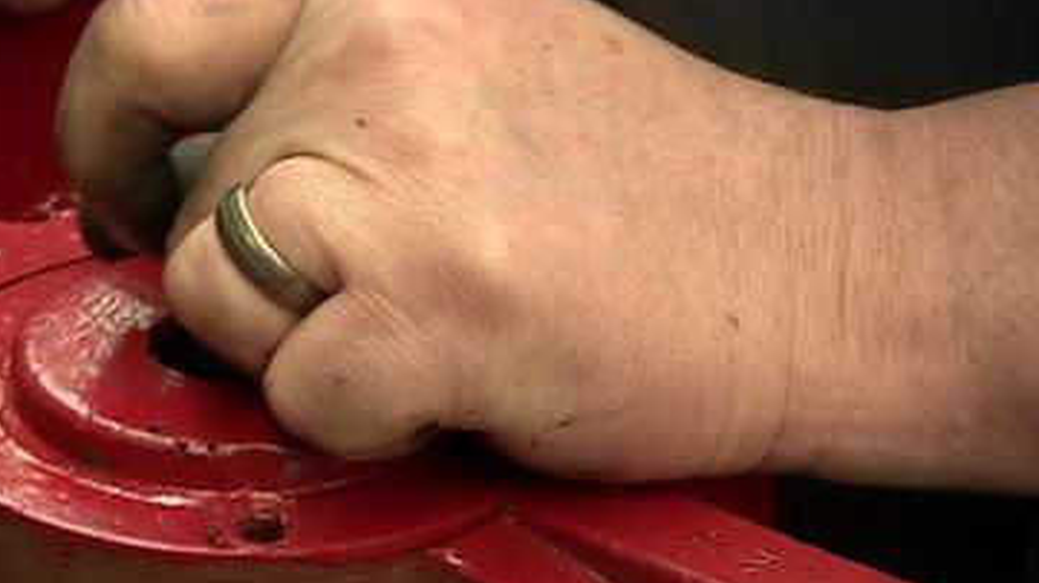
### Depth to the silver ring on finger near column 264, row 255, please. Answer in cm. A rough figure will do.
70 cm.

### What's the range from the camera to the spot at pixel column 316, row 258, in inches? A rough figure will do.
27 in.

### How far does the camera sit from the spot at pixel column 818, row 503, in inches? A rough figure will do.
34 in.

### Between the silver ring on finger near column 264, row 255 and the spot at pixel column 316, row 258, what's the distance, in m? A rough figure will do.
0.01 m.

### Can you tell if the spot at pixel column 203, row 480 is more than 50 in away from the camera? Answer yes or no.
No.

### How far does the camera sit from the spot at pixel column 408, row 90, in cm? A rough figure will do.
70 cm.

